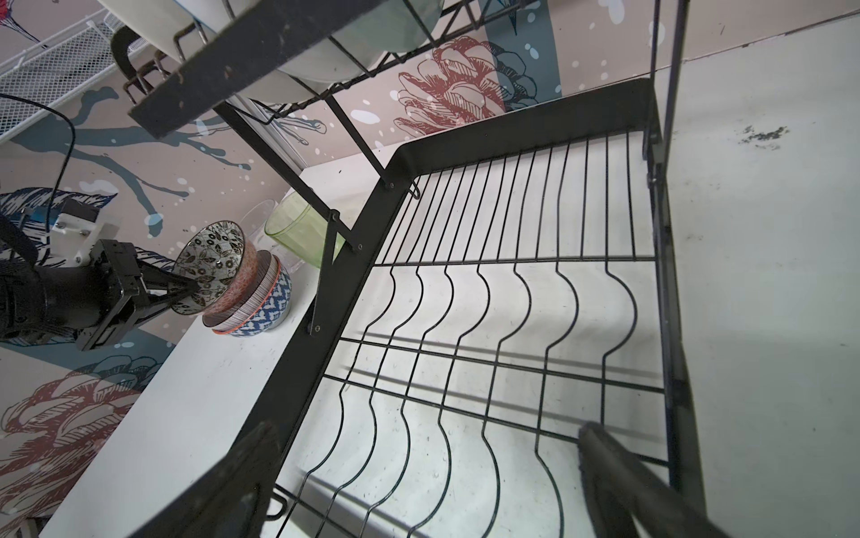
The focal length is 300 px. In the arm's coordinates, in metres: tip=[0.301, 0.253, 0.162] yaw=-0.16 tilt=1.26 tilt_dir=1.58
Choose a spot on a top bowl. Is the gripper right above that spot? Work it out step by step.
Top bowl: at (211, 265)
Spot straight below the gripper: (531, 499)
Gap right in the image ~ -0.332 m
Gap up in the image ~ 0.241 m
Image right, in the arm's axes = (cos(yaw), sin(yaw)) = (cos(-0.16), sin(-0.16)) = (0.987, -0.159)
Image up, in the arm's axes = (-sin(yaw), cos(yaw)) = (0.159, 0.987)
Move = gap right * image right + gap up * image up = -0.332 * (0.987, -0.159) + 0.241 * (0.159, 0.987) = (-0.289, 0.291) m
Target = tip + move = (0.301, 0.253) + (-0.289, 0.291) = (0.012, 0.544) m
Length of the move = sqrt((-0.289)**2 + 0.291**2) = 0.410 m
Lined up (within 0.02 m)? 0.410 >= 0.02, so no
